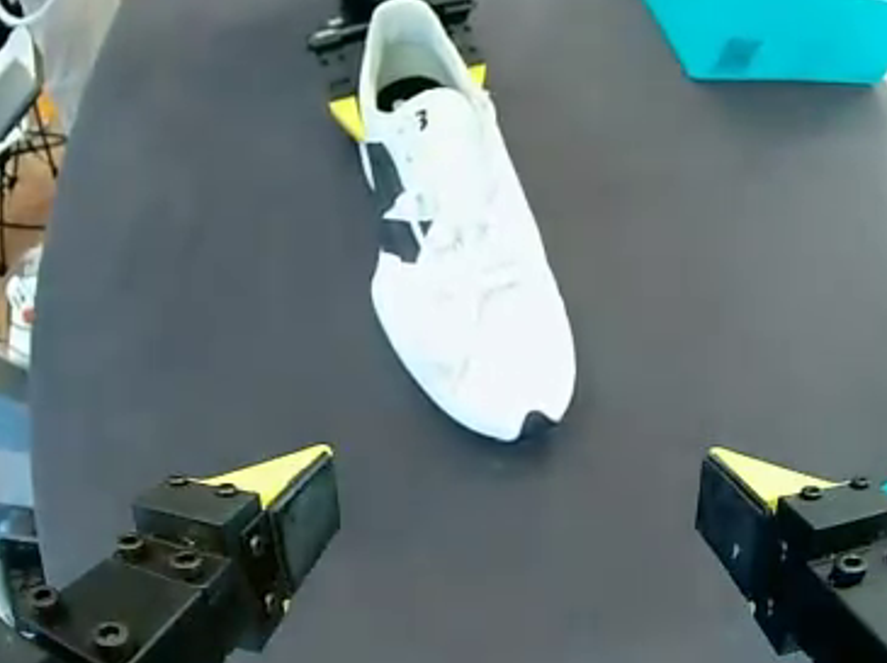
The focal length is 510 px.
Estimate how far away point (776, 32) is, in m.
0.402
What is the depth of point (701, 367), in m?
0.344
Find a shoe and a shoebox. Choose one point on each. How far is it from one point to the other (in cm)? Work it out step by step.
Shoe: at (467, 299), depth ≈ 27.4 cm
Shoebox: at (737, 20), depth ≈ 38.5 cm
Gap across the image ≈ 32.3 cm
Depth gap = 38.5 − 27.4 = 11.1 cm
Total distance = √(gap across the image² + depth gap²) = √(32.3² + 11.1²) = 34.2 cm
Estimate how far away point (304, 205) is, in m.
0.363
